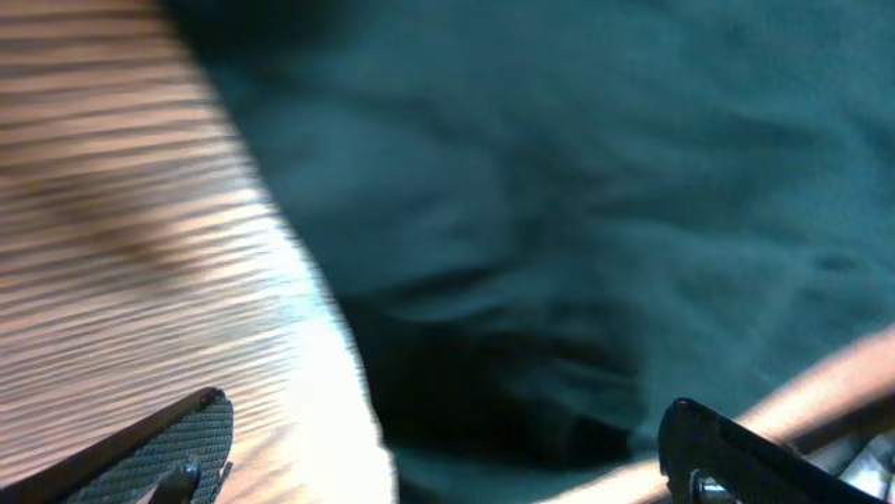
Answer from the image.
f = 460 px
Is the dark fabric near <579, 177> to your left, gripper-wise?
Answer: no
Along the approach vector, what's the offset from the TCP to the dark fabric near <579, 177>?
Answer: 55mm
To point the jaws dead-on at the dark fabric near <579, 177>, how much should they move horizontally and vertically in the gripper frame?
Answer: right: 38mm, then up: 35mm
